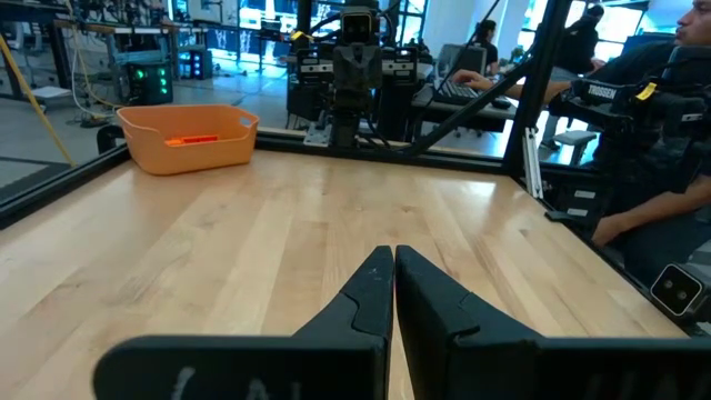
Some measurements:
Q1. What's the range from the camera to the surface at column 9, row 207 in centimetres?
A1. approx. 38.7 cm

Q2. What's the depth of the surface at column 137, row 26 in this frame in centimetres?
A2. approx. 329.2 cm

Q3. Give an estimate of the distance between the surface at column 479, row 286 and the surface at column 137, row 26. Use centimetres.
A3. approx. 402.1 cm

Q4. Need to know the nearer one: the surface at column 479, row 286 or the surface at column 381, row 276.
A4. the surface at column 381, row 276

